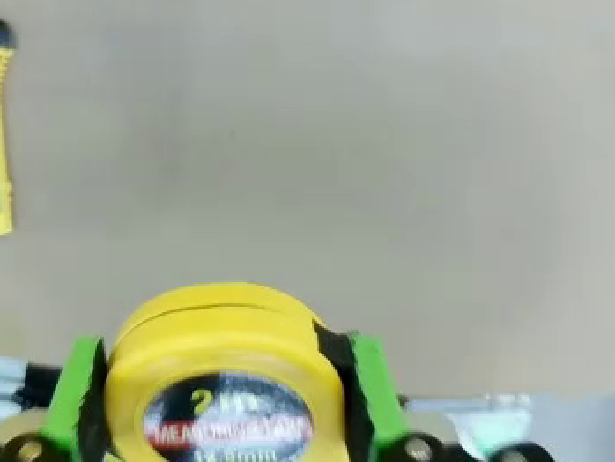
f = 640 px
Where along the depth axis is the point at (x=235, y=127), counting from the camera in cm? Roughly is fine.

About 40 cm.

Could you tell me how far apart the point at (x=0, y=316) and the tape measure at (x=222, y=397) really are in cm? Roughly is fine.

About 37 cm.

